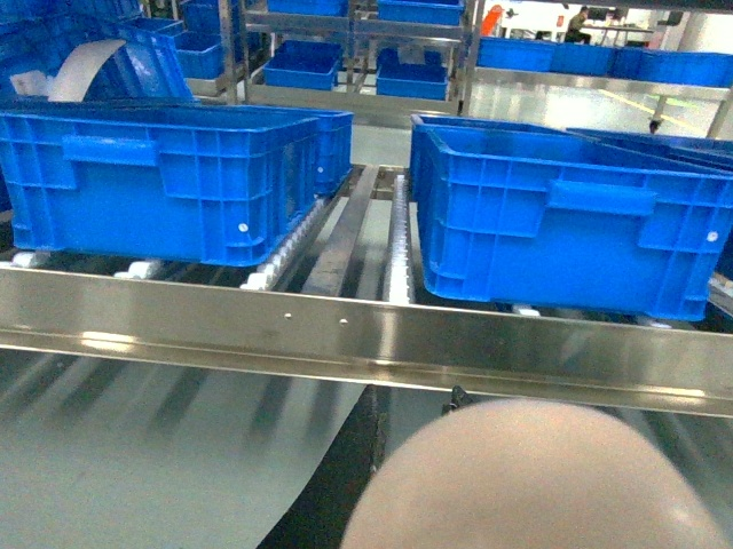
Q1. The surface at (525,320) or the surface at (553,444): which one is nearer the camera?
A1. The surface at (553,444)

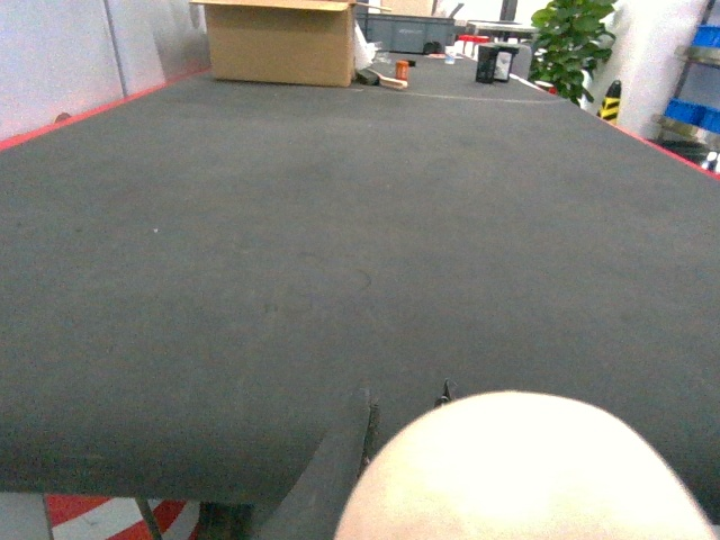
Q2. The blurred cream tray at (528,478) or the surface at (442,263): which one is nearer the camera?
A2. The blurred cream tray at (528,478)

